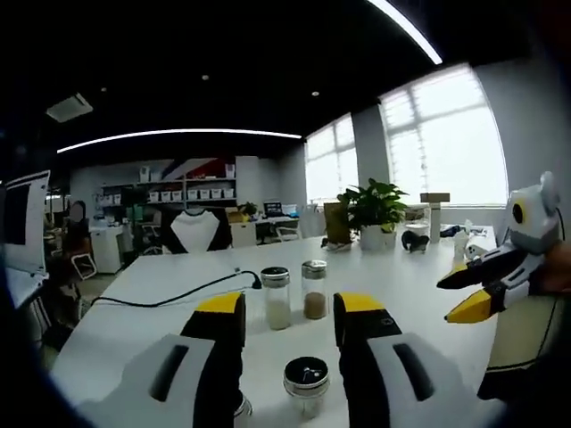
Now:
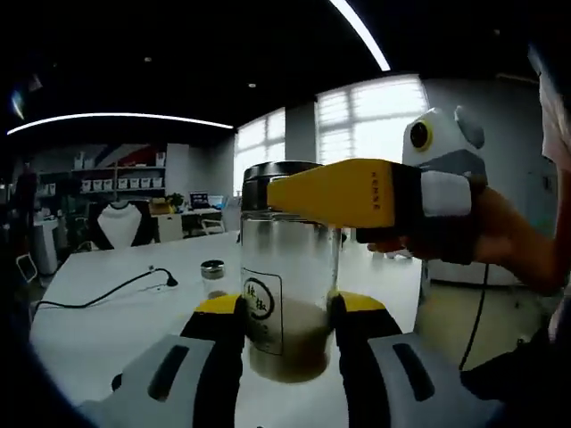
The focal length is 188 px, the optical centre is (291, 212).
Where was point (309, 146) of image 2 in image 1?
[378, 150]
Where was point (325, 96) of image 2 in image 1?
[387, 98]
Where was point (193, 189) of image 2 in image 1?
[265, 198]
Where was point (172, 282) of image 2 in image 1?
[258, 285]
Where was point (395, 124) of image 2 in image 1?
[458, 118]
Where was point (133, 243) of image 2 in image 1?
[209, 248]
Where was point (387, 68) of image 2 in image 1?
[440, 61]
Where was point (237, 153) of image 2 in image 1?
[308, 162]
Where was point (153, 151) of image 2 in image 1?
[222, 163]
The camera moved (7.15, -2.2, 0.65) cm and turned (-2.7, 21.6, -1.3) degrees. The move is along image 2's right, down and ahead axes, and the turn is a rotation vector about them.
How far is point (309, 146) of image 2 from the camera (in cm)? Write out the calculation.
Same point in image 1: (378, 150)
Lens distortion: too large to triangulate
Estimated depth ~ 277.0 cm
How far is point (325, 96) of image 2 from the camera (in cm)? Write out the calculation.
Same point in image 1: (387, 98)
Lens distortion: too large to triangulate
Estimated depth ~ 254.8 cm
